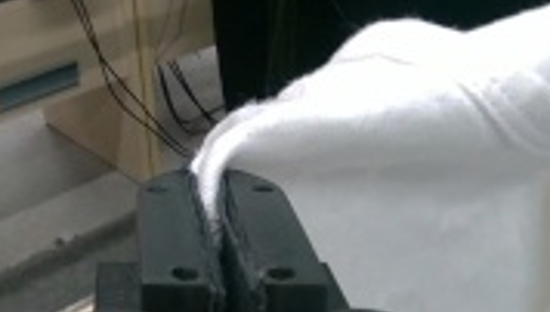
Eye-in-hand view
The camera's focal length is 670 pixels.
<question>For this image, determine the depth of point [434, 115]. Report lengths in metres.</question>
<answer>I'd estimate 0.18 m.</answer>
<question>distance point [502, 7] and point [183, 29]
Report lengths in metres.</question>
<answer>It comes to 0.81 m.</answer>
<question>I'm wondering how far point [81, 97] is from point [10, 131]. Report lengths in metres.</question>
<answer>~0.38 m</answer>
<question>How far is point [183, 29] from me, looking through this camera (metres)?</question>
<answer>Around 1.65 m.</answer>
